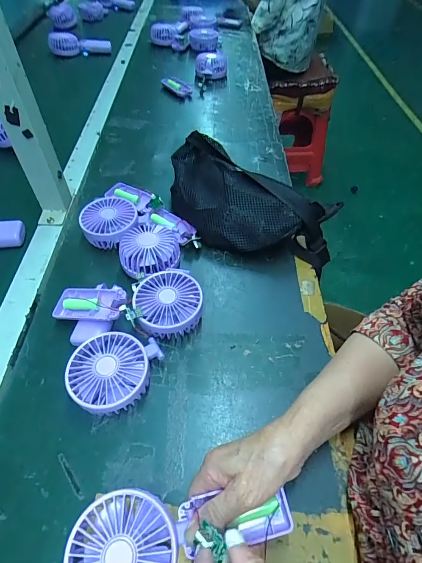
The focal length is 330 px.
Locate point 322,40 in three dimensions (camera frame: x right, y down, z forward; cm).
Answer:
(56.7, -122.1, 167.6)

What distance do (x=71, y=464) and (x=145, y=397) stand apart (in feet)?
0.314

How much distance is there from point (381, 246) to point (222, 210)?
4.597 ft

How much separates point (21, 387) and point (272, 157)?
23.96 inches

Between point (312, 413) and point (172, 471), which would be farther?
point (172, 471)

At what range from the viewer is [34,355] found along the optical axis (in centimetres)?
41.6

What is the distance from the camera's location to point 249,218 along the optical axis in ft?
1.591

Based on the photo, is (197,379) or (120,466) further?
(197,379)

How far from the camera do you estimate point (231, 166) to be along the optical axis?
0.530 m

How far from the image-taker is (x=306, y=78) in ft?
4.979

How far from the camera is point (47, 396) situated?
0.384m

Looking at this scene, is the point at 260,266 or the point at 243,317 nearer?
the point at 243,317

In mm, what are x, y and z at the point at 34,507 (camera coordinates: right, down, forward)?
(-168, 214, 315)

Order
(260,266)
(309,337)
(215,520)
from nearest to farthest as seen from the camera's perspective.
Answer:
1. (215,520)
2. (309,337)
3. (260,266)

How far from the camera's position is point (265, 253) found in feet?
1.679

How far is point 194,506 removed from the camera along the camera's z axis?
287 mm

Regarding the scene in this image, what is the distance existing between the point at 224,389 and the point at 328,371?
0.123 meters

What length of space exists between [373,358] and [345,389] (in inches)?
1.76

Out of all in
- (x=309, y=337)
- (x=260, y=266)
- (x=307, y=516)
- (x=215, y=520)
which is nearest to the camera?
(x=215, y=520)

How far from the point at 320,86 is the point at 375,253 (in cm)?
83.5

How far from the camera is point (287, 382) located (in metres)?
0.392

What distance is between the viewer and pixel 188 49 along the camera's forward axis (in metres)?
1.029

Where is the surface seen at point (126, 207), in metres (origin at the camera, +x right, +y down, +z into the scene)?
(-0.133, -0.117, 0.525)
